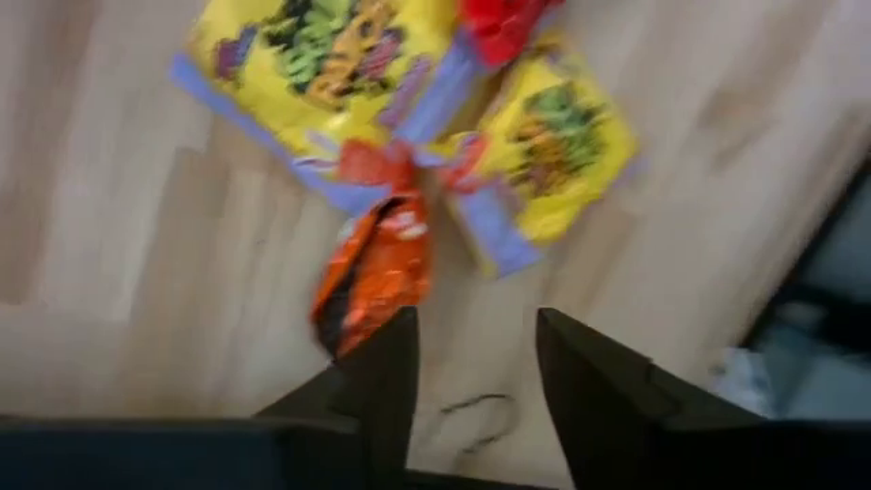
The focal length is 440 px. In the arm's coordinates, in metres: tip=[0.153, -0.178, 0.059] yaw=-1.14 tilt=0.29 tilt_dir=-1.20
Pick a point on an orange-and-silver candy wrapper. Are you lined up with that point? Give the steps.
Orange-and-silver candy wrapper: at (376, 278)
Going straight down, the gripper lands at: (425, 250)
Offset right in the image ≈ -0.018 m
Offset up in the image ≈ -0.007 m
Image right, in the arm's axes = (cos(yaw), sin(yaw)) = (cos(-1.14), sin(-1.14)) = (0.418, -0.909)
Image up, in the arm's axes = (-sin(yaw), cos(yaw)) = (0.909, 0.418)
Move = offset right × image right + offset up × image up = -0.018 × (0.418, -0.909) + (-0.007) × (0.909, 0.418) = (-0.014, 0.013) m
Goal = tip + move = (0.153, -0.178) + (-0.014, 0.013) = (0.139, -0.165) m
Length of the move = √((-0.014)² + 0.013²) = 0.019 m
Lined up (within 0.02 m)? 0.019 < 0.02, so yes
